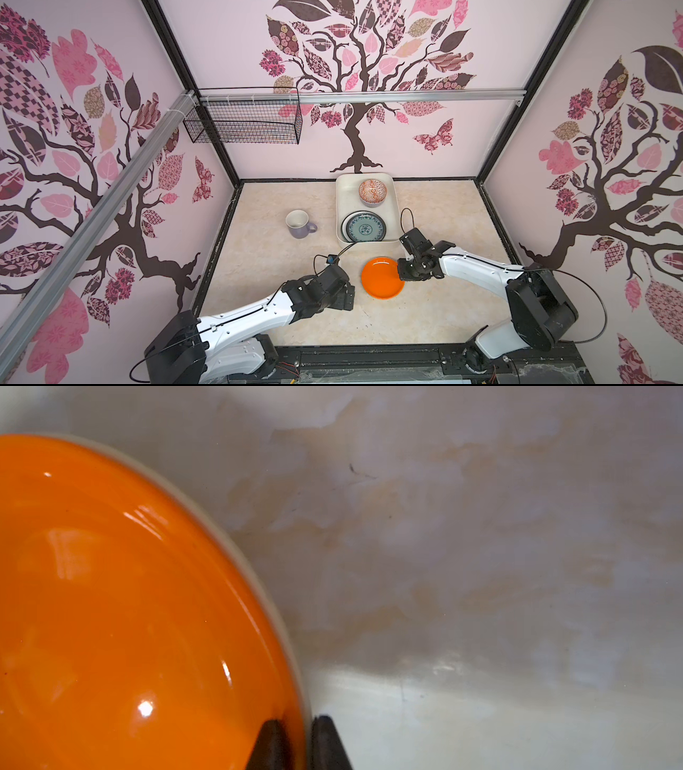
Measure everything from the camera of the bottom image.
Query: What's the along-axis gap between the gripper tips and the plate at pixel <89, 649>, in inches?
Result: Approximately 1.2 inches
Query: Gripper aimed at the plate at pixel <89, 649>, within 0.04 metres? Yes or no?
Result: No
